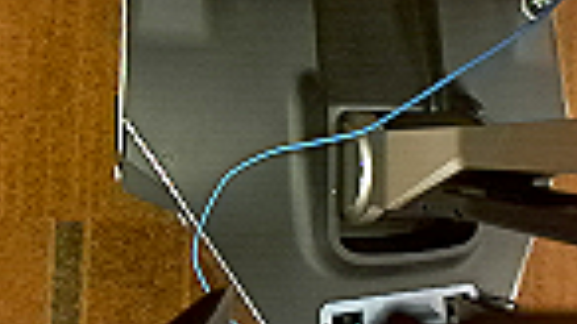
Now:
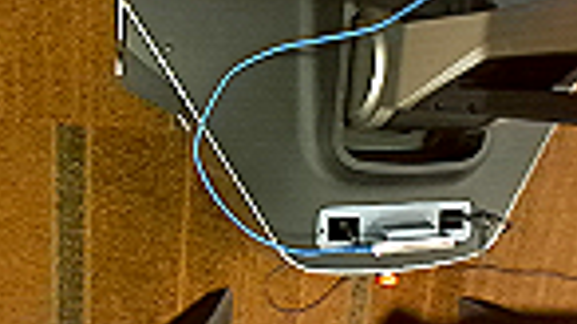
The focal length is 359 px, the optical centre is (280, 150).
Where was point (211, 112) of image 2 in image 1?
[207, 219]
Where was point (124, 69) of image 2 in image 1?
[124, 177]
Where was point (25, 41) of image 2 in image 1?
[29, 144]
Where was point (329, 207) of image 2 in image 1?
[331, 303]
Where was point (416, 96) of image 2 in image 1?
[404, 198]
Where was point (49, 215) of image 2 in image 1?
[43, 315]
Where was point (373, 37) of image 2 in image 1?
[359, 139]
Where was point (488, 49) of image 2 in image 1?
[463, 160]
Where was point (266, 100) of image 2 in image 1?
[261, 200]
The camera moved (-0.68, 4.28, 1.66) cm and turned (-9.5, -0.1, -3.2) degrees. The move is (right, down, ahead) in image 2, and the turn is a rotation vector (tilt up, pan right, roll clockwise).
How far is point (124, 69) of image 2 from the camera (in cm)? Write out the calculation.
Match in image 1: (124, 177)
Lens distortion: small
With the camera's turn undone = (124, 177) rotated by (9.5, 0.1, 3.2) degrees = (125, 109)
Parallax in y = 109 - 69 = 40 px
Pixels from centre = 109 - 150 = -41 px
Depth = (focal length × move down - pixels from centre × move ahead) / parallax = (359 × 4.28 - (-41) × 1.66) / 40 = (1536.52 - (-68.06)) / 40 = 1604.58 / 40 = 40.1 cm
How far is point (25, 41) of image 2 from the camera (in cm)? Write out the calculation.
Match in image 1: (29, 144)
Lens distortion: small
With the camera's turn undone = (29, 144) rotated by (9.5, 0.1, 3.2) degrees = (27, 69)
Parallax in y = 69 - 41 = 28 px
Pixels from centre = 69 - 150 = -81 px
Depth = (focal length × move down - pixels from centre × move ahead) / parallax = (359 × 4.28 - (-81) × 1.66) / 28 = (1536.52 - (-134.46)) / 28 = 1670.98 / 28 = 59.7 cm
